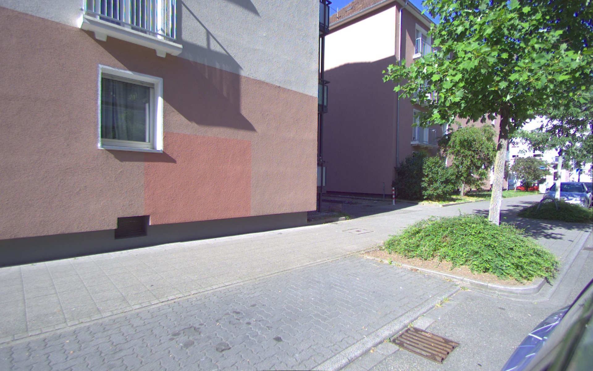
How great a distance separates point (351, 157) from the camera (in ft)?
70.1

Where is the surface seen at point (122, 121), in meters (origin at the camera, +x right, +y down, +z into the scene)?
(-3.39, -1.16, 6.11)

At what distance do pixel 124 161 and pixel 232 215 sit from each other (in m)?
2.55

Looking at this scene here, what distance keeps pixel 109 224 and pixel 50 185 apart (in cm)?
106

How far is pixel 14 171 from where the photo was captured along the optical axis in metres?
4.60

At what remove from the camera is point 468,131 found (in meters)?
20.1

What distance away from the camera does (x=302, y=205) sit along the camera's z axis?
347 inches

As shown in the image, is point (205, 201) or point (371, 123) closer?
point (205, 201)

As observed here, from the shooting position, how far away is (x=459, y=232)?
5883mm

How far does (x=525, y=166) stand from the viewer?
32.6m

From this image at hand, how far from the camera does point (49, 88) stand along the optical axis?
4.86m

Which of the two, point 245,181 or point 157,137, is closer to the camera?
point 157,137

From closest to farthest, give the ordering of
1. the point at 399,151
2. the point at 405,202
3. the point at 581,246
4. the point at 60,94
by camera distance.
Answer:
the point at 60,94
the point at 581,246
the point at 405,202
the point at 399,151

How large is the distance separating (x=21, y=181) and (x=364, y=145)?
18373 millimetres

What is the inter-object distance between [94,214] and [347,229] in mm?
5946

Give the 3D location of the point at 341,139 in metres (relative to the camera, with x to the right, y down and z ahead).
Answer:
(3.52, -2.94, 21.94)

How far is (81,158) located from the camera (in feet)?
16.9

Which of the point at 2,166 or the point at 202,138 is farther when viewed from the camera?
the point at 202,138

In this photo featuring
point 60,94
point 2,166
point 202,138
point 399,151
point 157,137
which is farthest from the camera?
point 399,151

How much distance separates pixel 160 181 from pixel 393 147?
15825mm

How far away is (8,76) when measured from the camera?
454 centimetres

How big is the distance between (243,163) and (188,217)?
179 cm

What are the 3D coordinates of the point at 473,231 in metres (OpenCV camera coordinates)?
(3.37, 0.88, 5.73)
